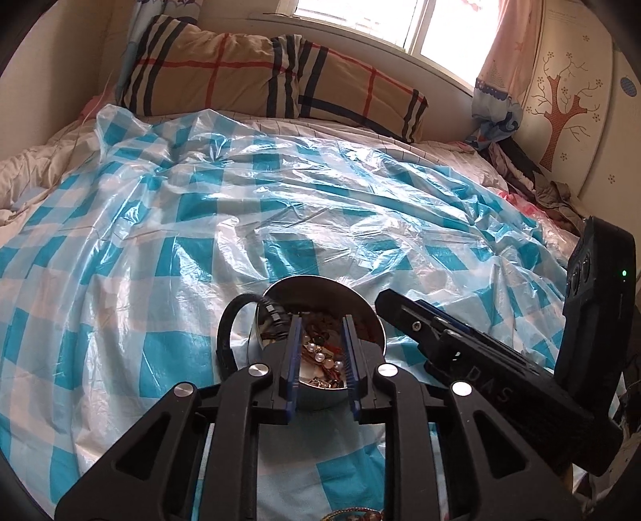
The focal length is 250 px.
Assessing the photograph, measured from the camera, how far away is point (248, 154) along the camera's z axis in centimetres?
49.3

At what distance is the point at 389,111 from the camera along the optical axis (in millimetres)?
828

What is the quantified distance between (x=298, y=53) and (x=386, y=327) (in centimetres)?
93.4

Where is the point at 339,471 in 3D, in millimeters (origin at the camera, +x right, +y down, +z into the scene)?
(14, 143, 121)

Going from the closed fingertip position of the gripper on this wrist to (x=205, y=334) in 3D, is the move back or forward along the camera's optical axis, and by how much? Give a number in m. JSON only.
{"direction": "forward", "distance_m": 0.045}

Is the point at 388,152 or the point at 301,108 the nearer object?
the point at 388,152

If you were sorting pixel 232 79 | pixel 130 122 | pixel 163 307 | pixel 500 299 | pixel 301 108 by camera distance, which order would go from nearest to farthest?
pixel 163 307, pixel 500 299, pixel 130 122, pixel 232 79, pixel 301 108

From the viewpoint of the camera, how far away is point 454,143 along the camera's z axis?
103.3 cm

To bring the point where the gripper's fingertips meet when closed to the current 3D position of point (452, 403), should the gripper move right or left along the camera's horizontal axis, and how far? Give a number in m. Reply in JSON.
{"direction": "right", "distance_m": 0.043}

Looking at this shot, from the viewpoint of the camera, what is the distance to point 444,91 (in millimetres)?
904

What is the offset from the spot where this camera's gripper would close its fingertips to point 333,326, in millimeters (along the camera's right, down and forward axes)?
(13, 22, 80)

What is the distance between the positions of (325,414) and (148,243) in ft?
0.779

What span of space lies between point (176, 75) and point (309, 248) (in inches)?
29.84

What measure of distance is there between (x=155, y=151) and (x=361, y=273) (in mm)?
515

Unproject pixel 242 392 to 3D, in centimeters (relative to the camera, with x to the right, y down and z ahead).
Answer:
(-2.3, 4.1, 6.6)

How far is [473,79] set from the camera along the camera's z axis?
0.940 meters

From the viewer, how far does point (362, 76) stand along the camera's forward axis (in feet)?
2.444

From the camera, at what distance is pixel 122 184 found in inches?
11.17

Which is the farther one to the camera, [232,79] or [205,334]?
[232,79]

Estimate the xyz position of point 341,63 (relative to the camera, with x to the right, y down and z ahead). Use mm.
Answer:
(87, -736, 705)

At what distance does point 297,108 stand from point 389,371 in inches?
34.75

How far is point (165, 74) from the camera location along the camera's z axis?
0.496 meters

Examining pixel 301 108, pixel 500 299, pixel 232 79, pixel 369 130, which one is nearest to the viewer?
pixel 500 299

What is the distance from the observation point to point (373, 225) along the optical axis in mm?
332

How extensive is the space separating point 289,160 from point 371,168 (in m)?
0.222

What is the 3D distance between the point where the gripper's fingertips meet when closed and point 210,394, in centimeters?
7.1

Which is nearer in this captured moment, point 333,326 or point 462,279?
point 333,326
